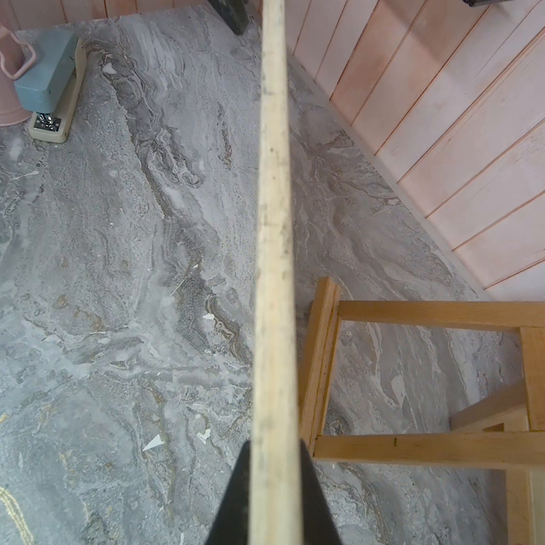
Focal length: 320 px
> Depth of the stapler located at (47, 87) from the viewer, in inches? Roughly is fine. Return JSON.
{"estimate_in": 14}
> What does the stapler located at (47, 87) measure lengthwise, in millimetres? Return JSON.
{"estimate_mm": 145}
